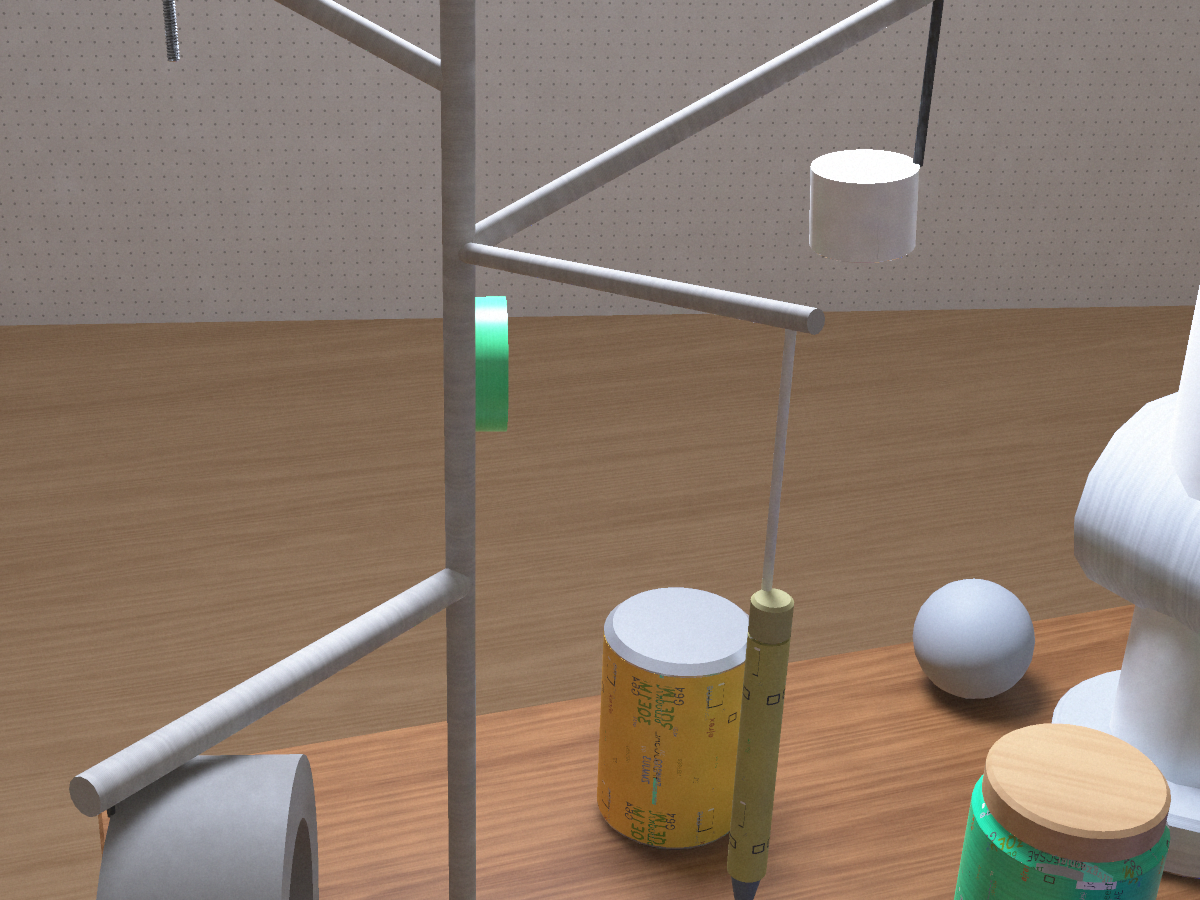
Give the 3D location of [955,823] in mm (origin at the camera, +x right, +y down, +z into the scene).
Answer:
(180, 189, 835)

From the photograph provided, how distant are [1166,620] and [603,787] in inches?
11.14

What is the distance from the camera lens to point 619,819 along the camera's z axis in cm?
81.0

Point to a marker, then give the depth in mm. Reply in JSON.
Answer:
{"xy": [759, 739], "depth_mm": 466}

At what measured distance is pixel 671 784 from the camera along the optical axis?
0.79 meters

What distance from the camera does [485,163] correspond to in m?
3.12

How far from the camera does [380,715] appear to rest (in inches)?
82.71

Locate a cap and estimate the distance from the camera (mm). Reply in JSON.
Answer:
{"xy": [863, 205], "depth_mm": 565}

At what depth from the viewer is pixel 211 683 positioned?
7.053 ft

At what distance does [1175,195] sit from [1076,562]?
1.16 m

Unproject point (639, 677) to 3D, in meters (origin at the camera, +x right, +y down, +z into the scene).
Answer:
(0.018, 0.105, 0.766)

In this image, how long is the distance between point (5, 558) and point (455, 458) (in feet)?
6.66

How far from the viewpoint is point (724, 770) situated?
793 millimetres

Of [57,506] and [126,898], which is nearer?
[126,898]

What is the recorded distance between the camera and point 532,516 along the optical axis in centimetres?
256.8

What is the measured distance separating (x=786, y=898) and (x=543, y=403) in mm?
2174

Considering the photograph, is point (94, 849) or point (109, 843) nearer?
point (109, 843)

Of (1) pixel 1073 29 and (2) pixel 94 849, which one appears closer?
(2) pixel 94 849

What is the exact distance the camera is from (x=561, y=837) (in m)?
0.82
